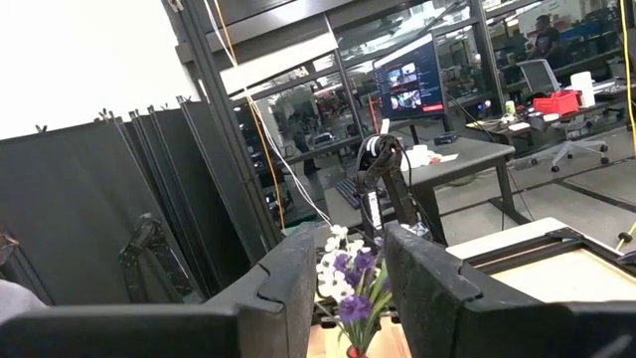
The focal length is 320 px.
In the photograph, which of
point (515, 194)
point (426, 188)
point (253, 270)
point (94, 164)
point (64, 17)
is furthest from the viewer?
point (515, 194)

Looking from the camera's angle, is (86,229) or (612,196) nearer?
(86,229)

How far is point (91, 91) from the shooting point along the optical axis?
7.888ft

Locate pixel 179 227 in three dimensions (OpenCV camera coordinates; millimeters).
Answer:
(-1194, 396, 2642)

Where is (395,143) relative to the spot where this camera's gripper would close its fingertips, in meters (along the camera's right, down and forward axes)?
(0.153, -0.100, 0.634)

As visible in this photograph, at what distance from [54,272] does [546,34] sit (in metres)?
4.78

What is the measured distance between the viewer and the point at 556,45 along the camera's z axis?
3481mm

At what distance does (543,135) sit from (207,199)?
3692 millimetres

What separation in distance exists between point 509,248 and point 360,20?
3.19 metres

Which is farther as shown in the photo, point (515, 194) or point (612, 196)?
point (515, 194)

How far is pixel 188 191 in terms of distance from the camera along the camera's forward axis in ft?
9.01

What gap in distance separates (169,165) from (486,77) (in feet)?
11.03

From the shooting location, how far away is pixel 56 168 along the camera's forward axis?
76.44 inches

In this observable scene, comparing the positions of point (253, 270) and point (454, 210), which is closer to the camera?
point (253, 270)

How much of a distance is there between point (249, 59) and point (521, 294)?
377.6 cm

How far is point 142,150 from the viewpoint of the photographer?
253.1 cm

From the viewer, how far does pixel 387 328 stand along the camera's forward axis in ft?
2.45

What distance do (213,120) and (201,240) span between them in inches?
42.07

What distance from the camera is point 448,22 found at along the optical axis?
346.2 centimetres

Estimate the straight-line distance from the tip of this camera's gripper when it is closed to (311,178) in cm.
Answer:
354.4

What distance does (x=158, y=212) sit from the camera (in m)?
2.45

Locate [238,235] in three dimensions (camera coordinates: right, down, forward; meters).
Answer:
(-0.768, 0.498, 2.865)

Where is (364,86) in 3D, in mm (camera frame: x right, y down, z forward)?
(441, -1028, 3555)

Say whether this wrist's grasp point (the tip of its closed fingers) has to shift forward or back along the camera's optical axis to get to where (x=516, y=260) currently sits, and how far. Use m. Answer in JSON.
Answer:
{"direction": "forward", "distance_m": 0.701}

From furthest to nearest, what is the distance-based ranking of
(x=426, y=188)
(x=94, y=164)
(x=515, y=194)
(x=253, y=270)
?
(x=515, y=194) → (x=94, y=164) → (x=426, y=188) → (x=253, y=270)

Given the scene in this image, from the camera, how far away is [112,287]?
2049mm

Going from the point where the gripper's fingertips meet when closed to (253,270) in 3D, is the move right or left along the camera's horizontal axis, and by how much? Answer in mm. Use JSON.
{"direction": "left", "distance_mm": 26}
